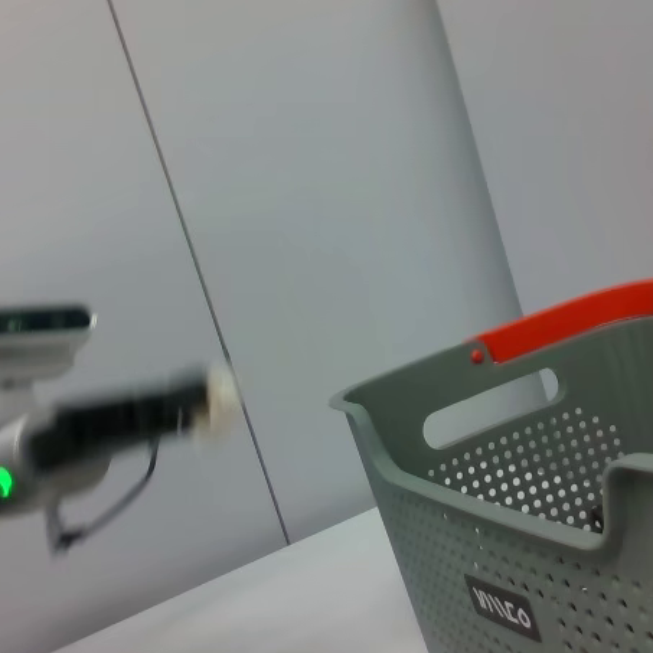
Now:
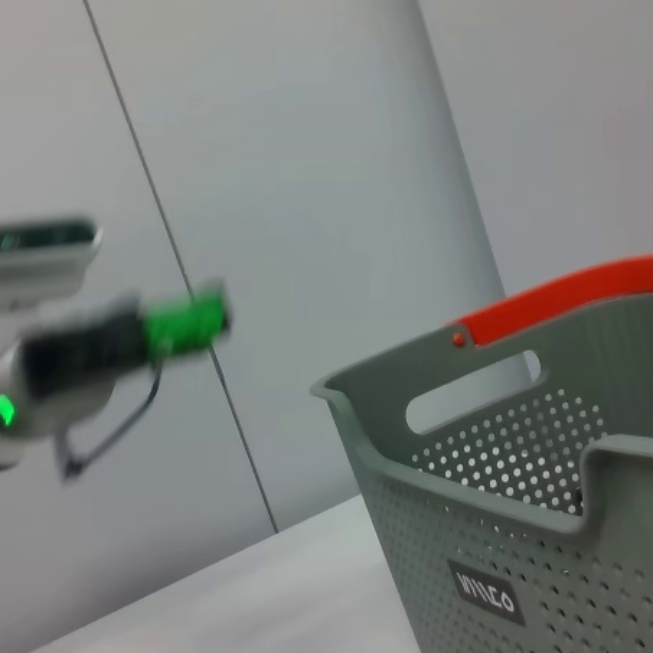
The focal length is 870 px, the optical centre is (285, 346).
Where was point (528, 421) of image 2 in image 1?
[545, 439]
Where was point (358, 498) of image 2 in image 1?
[374, 510]
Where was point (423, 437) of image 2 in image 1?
[439, 452]
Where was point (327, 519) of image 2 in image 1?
[340, 532]
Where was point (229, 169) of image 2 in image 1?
[251, 182]
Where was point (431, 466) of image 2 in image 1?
[447, 481]
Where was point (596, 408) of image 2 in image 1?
[613, 428]
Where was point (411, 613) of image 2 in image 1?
[425, 627]
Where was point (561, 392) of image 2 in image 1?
[578, 411]
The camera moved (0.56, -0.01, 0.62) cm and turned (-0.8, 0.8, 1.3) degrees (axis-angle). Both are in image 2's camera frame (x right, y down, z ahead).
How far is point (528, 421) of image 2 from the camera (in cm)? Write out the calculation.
In image 1: (545, 439)
Lens distortion: small
Corrected for the turn = (545, 439) rotated by (0.8, -0.8, -1.3) degrees = (533, 421)
Disparity in x = 533 − 528 = 5 px, too small to triangulate
Estimated depth ≈ 62.8 cm
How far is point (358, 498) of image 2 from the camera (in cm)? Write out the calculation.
In image 1: (374, 510)
Lens distortion: small
Corrected for the turn = (374, 510) rotated by (0.8, -0.8, -1.3) degrees = (365, 495)
Disparity in x = 365 − 358 = 7 px, too small to triangulate
Estimated depth ≈ 93.1 cm
